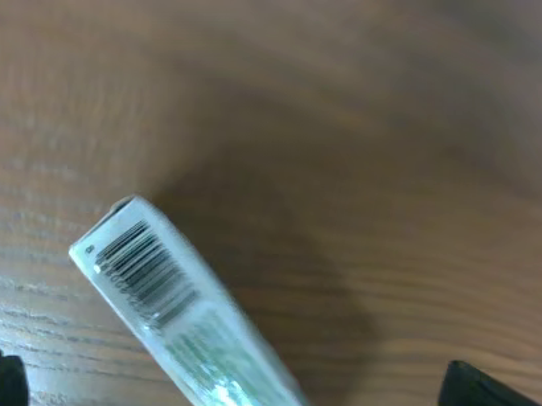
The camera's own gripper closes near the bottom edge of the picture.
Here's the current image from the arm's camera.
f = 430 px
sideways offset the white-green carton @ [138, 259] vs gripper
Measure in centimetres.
Left: 2.5 cm
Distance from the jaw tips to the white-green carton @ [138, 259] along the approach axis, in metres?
0.028 m
